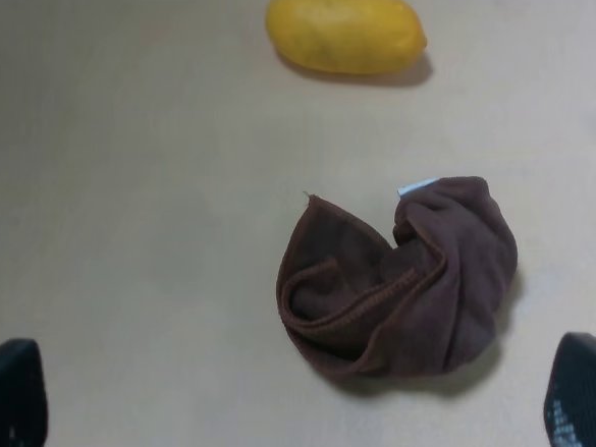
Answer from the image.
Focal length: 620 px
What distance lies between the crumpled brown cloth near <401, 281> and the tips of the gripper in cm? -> 21.1 cm
